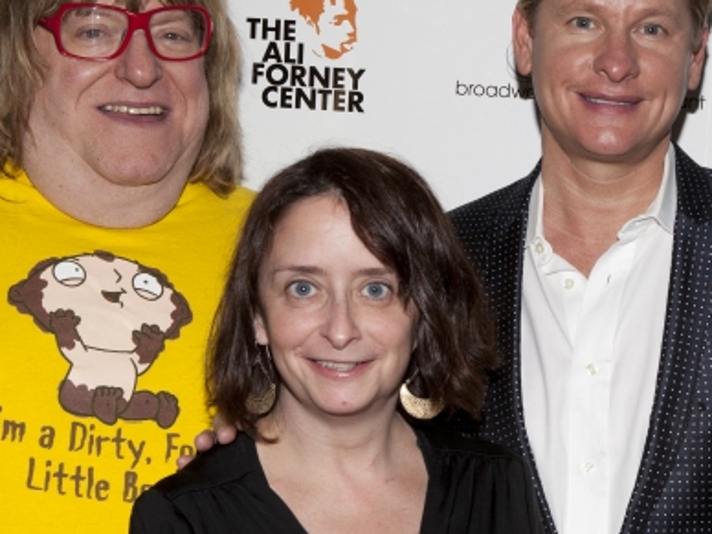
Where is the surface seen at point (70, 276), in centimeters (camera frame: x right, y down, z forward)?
(-51, 2, 232)

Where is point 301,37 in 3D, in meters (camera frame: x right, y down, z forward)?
(-0.13, -0.57, 3.21)

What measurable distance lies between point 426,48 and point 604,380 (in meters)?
1.12

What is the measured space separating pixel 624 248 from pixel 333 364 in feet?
2.59

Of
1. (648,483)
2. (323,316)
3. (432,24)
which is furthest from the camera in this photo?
(432,24)

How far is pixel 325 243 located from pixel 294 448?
34cm

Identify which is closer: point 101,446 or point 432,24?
point 101,446

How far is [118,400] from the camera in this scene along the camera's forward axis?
7.42 ft

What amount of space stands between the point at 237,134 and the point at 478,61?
0.78 m

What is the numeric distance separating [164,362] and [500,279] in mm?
671

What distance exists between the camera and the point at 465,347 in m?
2.14

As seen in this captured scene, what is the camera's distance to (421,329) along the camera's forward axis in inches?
81.2

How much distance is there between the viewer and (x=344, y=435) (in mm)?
2036

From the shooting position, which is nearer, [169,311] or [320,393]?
[320,393]

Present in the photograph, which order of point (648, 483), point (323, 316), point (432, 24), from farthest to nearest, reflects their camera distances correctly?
1. point (432, 24)
2. point (648, 483)
3. point (323, 316)

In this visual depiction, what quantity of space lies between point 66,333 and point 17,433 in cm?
19

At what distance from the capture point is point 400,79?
126 inches

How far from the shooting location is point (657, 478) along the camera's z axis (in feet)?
7.53

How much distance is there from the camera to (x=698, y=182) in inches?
99.1

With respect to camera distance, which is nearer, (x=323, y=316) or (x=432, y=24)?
(x=323, y=316)

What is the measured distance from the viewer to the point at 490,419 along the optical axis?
2420 millimetres

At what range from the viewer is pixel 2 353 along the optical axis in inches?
88.2

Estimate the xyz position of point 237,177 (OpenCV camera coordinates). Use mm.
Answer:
(-250, -190, 2735)
